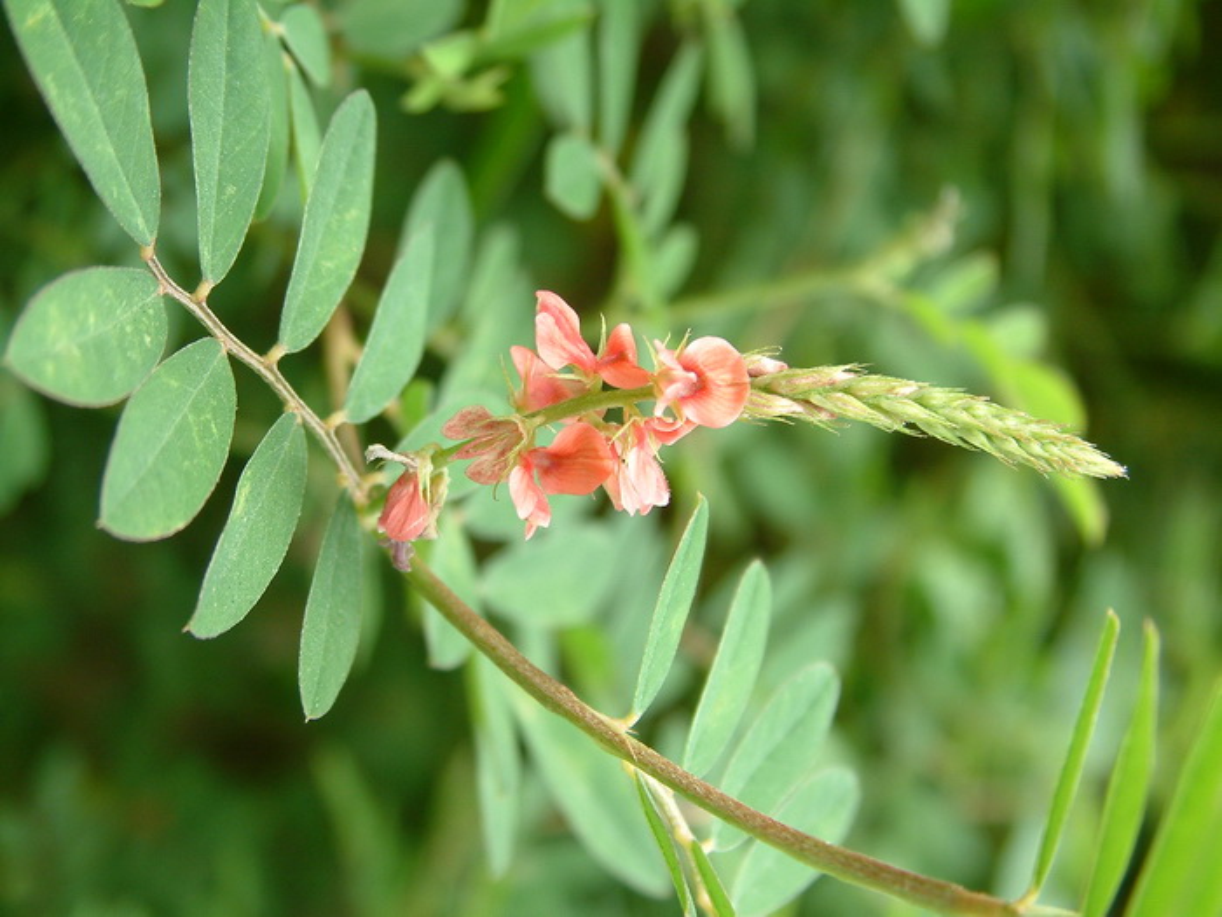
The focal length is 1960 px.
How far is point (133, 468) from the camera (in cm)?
12.6
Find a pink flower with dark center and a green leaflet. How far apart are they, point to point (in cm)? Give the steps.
Pink flower with dark center: at (559, 472), depth ≈ 14.1 cm
Green leaflet: at (1076, 751), depth ≈ 14.5 cm
Difference across the image ≈ 4.3 cm
Depth difference = 14.5 - 14.1 = 0.4 cm
Total distance = sqrt(difference across the image^2 + depth difference^2) = sqrt(4.3^2 + 0.4^2) = 4.3 cm
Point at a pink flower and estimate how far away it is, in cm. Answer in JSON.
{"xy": [578, 351], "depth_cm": 14.0}
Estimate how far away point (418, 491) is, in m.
0.140
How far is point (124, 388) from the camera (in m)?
0.128
